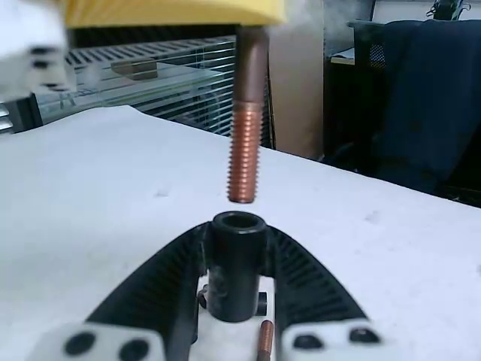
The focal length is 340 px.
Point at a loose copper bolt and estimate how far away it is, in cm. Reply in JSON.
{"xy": [264, 343], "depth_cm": 21.7}
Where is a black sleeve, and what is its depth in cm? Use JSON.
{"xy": [237, 251], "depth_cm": 12.0}
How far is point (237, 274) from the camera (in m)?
0.12
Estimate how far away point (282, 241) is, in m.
0.12
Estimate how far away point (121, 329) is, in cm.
7.9
